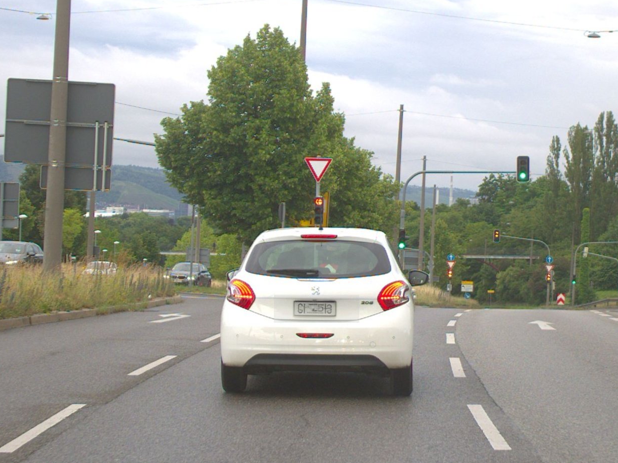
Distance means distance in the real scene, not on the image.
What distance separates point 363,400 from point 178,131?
4943cm

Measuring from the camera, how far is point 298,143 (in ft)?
203

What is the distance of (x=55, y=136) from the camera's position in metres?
36.9

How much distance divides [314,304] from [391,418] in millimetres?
1352

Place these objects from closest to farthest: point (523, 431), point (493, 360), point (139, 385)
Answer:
1. point (523, 431)
2. point (139, 385)
3. point (493, 360)

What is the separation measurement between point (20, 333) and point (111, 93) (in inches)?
590

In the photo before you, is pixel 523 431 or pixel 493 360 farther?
pixel 493 360

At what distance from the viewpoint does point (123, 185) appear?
121 feet

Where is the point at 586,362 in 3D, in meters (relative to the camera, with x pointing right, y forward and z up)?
(3.13, 19.36, -1.47)

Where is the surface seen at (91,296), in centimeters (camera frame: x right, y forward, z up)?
(-396, 3124, -118)

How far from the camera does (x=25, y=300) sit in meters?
25.6

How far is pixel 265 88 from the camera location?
204ft

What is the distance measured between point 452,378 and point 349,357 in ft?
10.4

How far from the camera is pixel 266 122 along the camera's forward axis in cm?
6194

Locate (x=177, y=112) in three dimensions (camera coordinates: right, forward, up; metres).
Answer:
(-4.87, 63.73, 4.36)

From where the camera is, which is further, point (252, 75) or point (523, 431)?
point (252, 75)

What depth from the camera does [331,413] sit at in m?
13.3

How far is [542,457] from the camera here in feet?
35.5

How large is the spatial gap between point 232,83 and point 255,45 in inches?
119

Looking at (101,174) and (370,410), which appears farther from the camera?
(101,174)

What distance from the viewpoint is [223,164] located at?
208ft

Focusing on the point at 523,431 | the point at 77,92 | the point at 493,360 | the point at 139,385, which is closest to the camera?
the point at 523,431

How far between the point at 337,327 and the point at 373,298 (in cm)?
38
